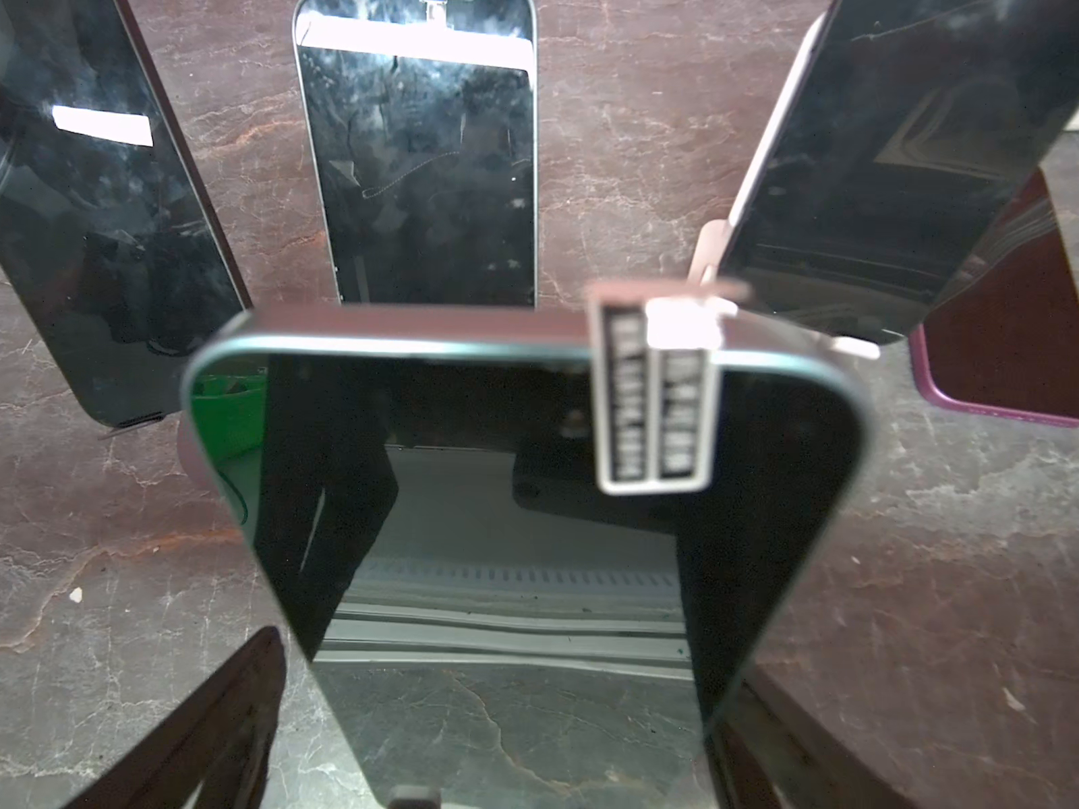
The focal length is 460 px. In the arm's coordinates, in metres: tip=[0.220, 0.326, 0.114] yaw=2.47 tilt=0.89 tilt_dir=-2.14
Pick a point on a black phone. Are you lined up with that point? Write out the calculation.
Black phone: pixel (934, 96)
Going straight down, the gripper lands at: (481, 656)
Offset right in the image ≈ 0.136 m
Offset up in the image ≈ 0.142 m
Image right, in the arm's axes = (cos(yaw), sin(yaw)) = (cos(2.47), sin(2.47)) = (-0.783, 0.622)
Image up, in the arm's axes = (-sin(yaw), cos(yaw)) = (-0.622, -0.783)
Move = offset right × image right + offset up × image up = 0.136 × (-0.783, 0.622) + 0.142 × (-0.622, -0.783) = (-0.195, -0.027) m
Goal = tip + move = (0.220, 0.326) + (-0.195, -0.027) = (0.025, 0.299) m
Distance to move = √((-0.195)² + (-0.027)²) = 0.197 m
Lined up (within 0.02 m)? 0.197 ≥ 0.02, so no
